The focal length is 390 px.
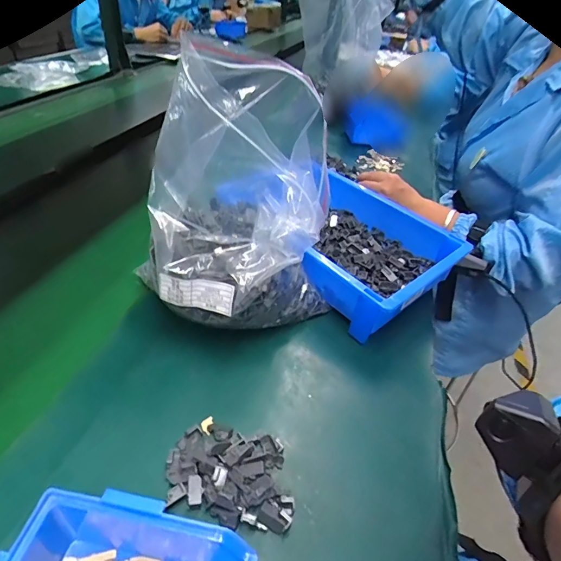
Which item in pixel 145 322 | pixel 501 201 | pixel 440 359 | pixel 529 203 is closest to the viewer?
pixel 145 322

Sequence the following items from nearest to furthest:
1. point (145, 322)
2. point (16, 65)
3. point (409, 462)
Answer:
point (409, 462)
point (145, 322)
point (16, 65)

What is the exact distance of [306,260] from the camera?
46.5cm

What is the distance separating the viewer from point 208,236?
36.7 cm

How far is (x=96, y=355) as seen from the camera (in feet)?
1.270

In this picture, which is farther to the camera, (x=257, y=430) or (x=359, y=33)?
(x=359, y=33)

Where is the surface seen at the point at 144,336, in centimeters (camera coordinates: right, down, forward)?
(-14.0, 5.7, 40.4)

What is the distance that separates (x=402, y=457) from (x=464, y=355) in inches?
21.85

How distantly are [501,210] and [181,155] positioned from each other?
56.5 centimetres

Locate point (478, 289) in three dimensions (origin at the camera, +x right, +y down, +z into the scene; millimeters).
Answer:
(382, 17, 758)

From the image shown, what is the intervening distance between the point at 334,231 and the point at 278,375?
253 mm

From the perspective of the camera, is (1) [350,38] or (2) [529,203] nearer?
(2) [529,203]

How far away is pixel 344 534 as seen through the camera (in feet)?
0.990

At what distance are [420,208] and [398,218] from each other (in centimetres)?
12.9

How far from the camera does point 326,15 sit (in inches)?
38.92

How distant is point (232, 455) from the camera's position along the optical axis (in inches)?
12.46

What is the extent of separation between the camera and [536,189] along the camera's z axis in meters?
0.583

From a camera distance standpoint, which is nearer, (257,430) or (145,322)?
(257,430)

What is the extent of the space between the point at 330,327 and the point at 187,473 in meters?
0.233

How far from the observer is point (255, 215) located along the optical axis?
444 millimetres

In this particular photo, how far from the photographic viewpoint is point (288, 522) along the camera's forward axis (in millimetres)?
296

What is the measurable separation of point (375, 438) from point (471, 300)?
507 millimetres

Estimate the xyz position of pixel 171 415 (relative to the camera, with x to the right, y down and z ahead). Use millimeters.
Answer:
(-103, 128, 372)
